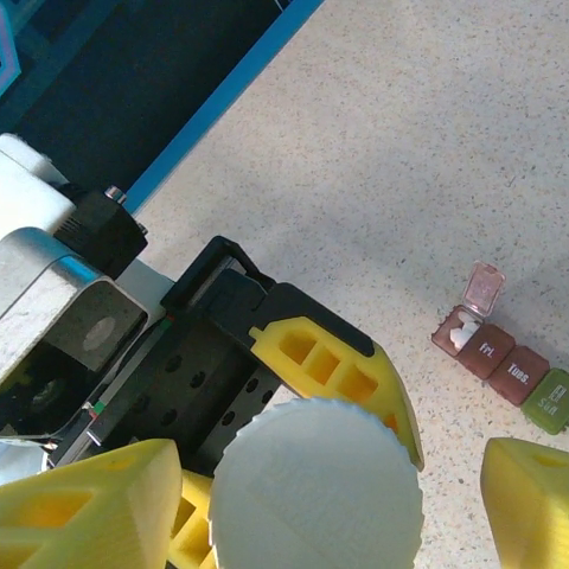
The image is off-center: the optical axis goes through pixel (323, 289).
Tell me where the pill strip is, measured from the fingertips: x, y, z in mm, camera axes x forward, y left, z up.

(245, -136, -17)

